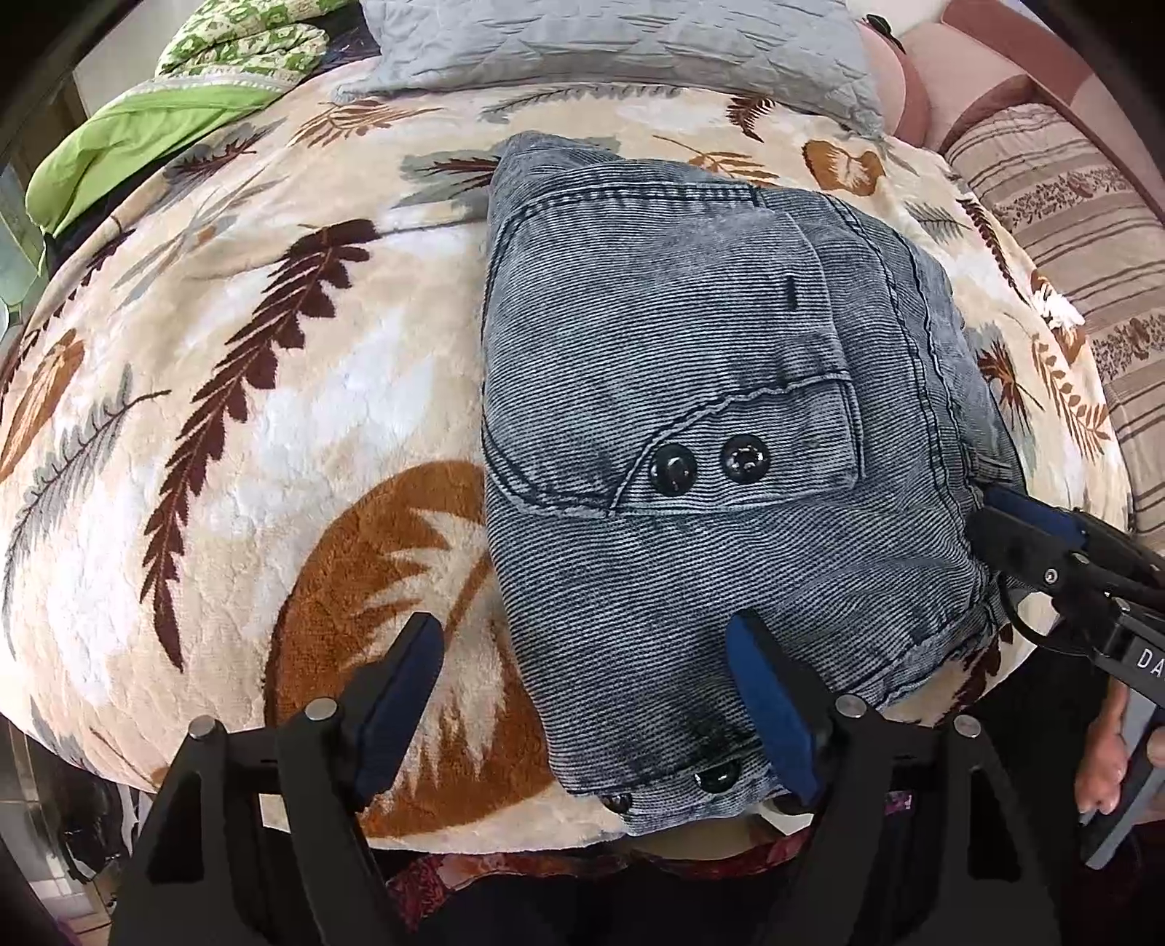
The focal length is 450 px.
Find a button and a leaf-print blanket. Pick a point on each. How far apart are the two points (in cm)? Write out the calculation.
Button: at (746, 455), depth ≈ 11.5 cm
Leaf-print blanket: at (240, 461), depth ≈ 13.6 cm
Offset in the image plane ≈ 17.6 cm
Depth offset = 13.6 - 11.5 = 2.1 cm
Distance = √(offset in the image plane² + depth offset²) = √(17.6² + 2.1²) = 17.7 cm
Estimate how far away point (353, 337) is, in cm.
16.1
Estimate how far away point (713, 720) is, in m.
0.102
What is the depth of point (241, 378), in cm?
14.8
